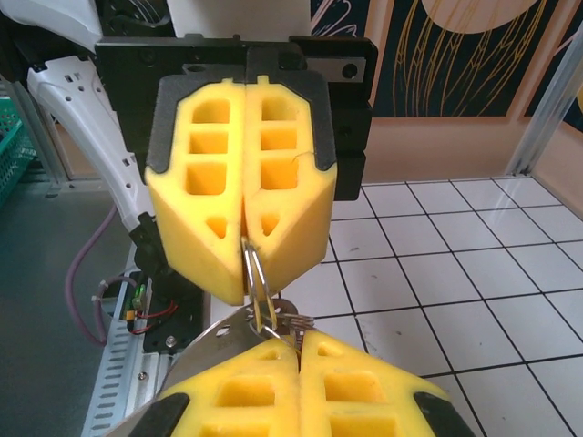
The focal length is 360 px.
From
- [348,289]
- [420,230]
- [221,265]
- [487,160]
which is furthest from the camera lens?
[487,160]

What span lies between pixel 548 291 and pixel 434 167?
371 millimetres

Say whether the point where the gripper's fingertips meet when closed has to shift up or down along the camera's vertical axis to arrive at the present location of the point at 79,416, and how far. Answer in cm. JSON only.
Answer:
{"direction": "down", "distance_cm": 17.6}

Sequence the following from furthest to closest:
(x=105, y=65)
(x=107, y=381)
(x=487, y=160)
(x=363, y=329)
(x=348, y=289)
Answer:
(x=487, y=160) → (x=348, y=289) → (x=363, y=329) → (x=107, y=381) → (x=105, y=65)

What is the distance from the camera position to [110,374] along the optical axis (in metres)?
0.42

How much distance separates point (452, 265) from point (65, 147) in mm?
717

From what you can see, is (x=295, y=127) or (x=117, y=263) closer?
(x=295, y=127)

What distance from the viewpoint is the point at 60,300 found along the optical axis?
49.6cm

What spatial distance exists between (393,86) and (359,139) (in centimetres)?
61.7

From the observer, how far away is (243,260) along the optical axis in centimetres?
8.6

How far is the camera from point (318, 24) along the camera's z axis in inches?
23.90

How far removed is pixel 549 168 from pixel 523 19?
33.4 cm

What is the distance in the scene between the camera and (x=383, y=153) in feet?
2.58

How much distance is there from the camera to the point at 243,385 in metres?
0.07

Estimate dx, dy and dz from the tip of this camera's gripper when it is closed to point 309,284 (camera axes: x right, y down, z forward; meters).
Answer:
(0.025, 0.059, 0.446)

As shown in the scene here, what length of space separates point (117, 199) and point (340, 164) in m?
0.34

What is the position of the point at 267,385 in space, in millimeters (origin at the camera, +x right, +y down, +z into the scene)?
(-5, 32, 70)

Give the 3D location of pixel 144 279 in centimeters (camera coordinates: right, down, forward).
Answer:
(-21.5, 8.5, 52.6)

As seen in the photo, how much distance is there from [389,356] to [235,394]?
16.94 inches

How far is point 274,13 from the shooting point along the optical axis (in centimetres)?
13.3

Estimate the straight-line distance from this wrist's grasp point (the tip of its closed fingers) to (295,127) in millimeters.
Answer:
62

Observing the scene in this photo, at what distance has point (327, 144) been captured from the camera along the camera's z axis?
101 millimetres

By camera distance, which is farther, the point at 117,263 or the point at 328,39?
the point at 117,263

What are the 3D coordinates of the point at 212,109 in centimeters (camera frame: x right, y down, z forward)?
(-2.4, -3.4, 10.8)

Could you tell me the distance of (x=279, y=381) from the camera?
0.224 ft

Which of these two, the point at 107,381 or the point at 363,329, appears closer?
the point at 107,381

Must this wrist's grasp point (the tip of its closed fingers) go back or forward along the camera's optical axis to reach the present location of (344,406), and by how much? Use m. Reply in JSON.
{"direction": "back", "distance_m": 0.033}
